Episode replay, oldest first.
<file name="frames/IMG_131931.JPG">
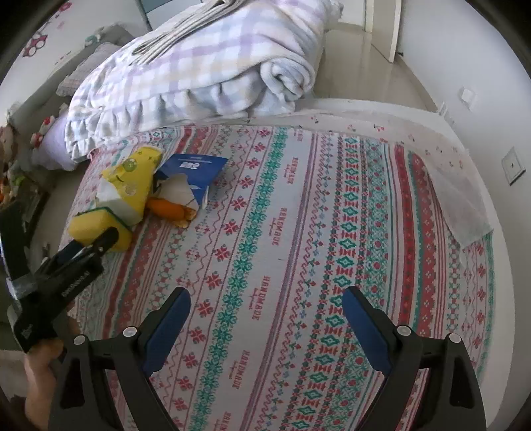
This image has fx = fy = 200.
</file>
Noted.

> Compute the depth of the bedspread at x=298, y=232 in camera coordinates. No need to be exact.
It's roughly 19 cm from the lens.
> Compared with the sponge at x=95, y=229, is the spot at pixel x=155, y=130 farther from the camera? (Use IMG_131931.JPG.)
Yep.
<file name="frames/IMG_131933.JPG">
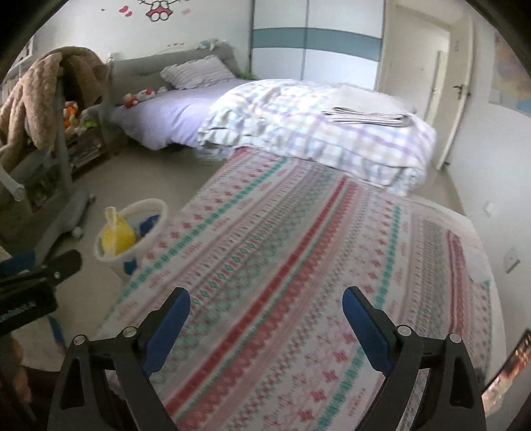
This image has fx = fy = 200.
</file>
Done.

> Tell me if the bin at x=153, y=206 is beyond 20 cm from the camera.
Yep.
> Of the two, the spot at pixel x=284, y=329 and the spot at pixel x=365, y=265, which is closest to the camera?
It looks like the spot at pixel x=284, y=329 is nearer.
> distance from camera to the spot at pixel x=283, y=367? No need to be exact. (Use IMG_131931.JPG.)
15 cm, roughly.
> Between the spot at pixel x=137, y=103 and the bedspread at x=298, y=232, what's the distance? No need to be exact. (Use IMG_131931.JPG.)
Best guess: 31 cm.
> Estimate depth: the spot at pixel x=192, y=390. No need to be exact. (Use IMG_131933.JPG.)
Somewhere near 17 cm.
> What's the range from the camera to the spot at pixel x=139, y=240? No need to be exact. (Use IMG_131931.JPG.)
I'd estimate 22 cm.
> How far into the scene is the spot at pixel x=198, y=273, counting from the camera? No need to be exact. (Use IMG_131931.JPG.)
Roughly 19 cm.
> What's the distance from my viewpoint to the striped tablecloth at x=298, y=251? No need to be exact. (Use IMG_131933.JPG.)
The striped tablecloth at x=298, y=251 sits about 31 cm away.
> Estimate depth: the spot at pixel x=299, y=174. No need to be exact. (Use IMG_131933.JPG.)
Close to 47 cm.
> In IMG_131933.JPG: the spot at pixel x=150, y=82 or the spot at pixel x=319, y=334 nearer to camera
The spot at pixel x=319, y=334 is the nearer one.
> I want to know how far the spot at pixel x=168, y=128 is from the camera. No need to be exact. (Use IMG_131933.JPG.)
That's 81 cm.
